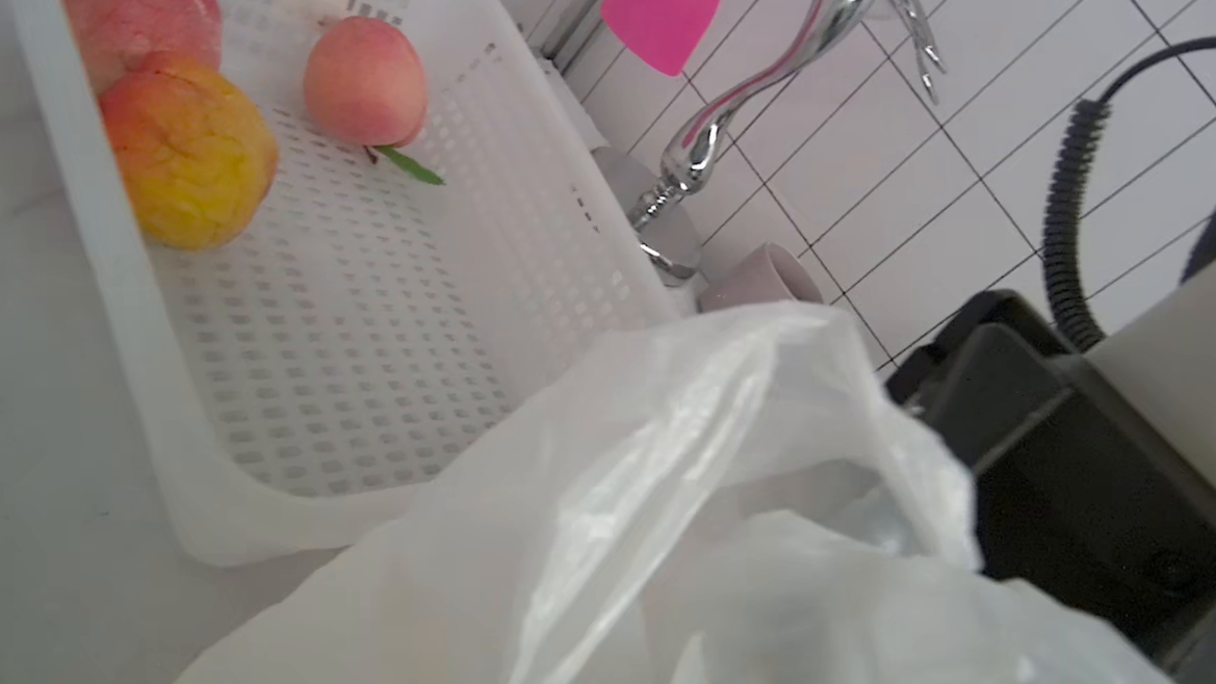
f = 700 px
Find the distance between the white basket @ (x=330, y=349) and the camera. [cm] No need to be exact. Number only. 34
teleop here, will the round pink peach @ (x=365, y=73) fit between the pads at 10 cm open? Yes or no? Yes.
How far does the camera sit from the round pink peach @ (x=365, y=73)? [cm] No need to be exact. Number only. 40
